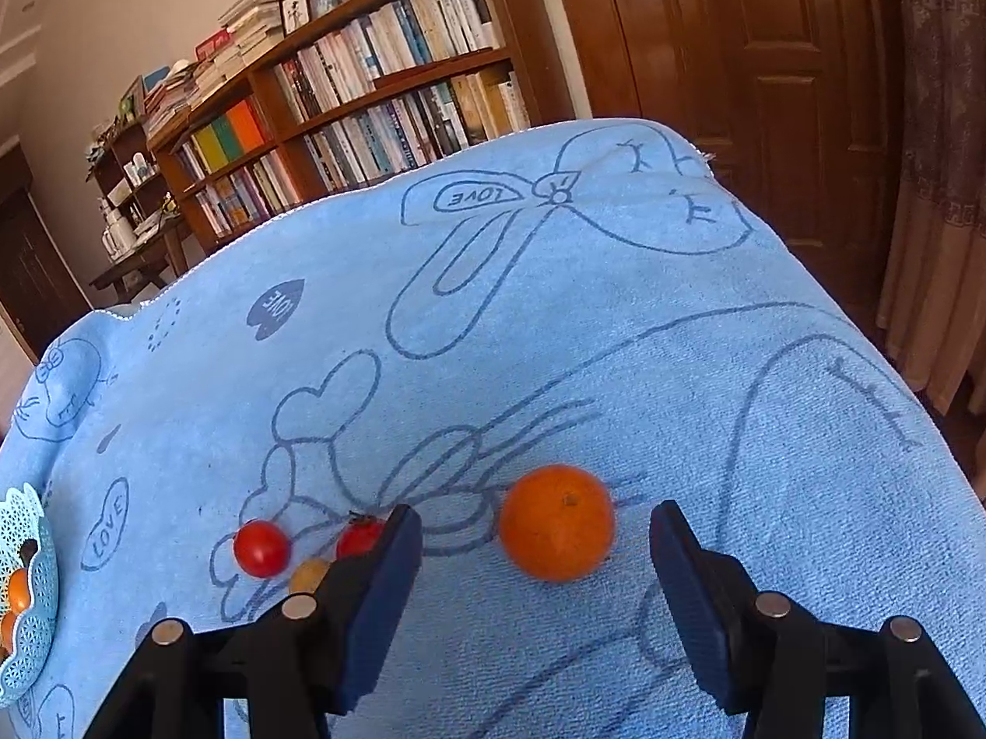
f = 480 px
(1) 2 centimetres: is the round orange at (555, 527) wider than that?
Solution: yes
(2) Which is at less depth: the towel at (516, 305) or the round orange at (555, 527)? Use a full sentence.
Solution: Out of the towel at (516, 305) and the round orange at (555, 527), closest to the camera is the round orange.
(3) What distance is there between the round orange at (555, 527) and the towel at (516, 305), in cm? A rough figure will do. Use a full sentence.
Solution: The estimated distance from the towel at (516, 305) to the round orange at (555, 527) is 15 centimetres.
